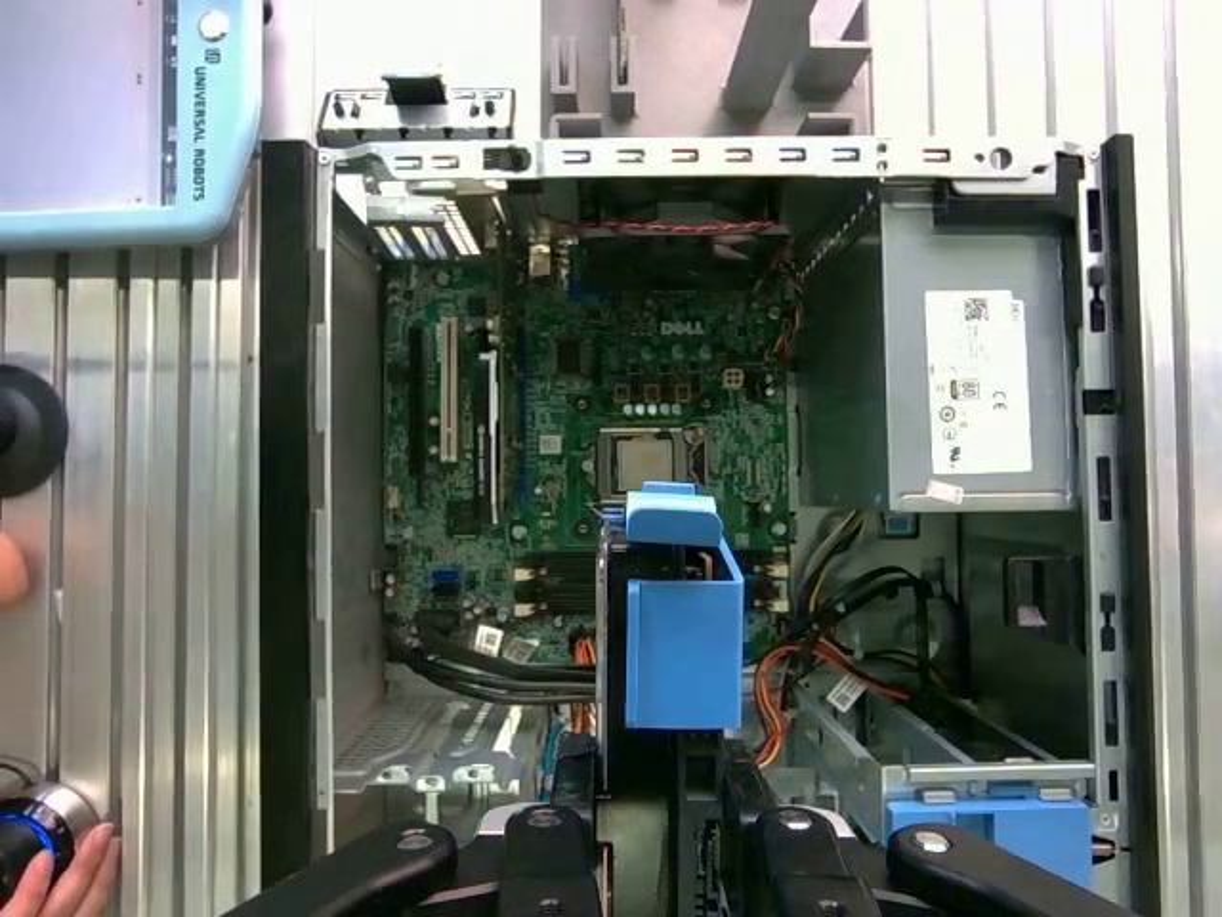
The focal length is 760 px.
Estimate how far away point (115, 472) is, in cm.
47.2
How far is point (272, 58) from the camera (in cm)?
48.0
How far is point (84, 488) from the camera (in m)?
0.470
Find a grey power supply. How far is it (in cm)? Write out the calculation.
Pixel: (955, 371)
Endpoints: (936, 226), (936, 511)
Size in the image = 511 − 226 = 285 px
Real size ≈ 12.2 cm
Depth = focal length × real size ÷ size in the image = 760 × 12.2 ÷ 285 = 32.5 cm
